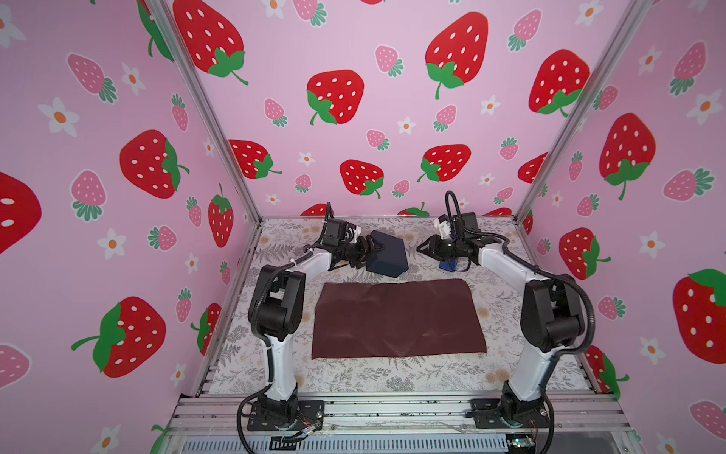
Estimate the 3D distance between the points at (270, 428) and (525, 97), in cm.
124.2
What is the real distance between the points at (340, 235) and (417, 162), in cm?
45.8
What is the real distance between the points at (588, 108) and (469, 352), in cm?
85.7
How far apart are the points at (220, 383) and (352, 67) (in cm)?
101.2
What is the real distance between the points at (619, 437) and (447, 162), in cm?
96.3
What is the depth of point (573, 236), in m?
0.935
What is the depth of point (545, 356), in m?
0.544
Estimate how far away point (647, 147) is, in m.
0.684
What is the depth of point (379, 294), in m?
1.006
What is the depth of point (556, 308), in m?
0.534
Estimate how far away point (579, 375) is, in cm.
82.2
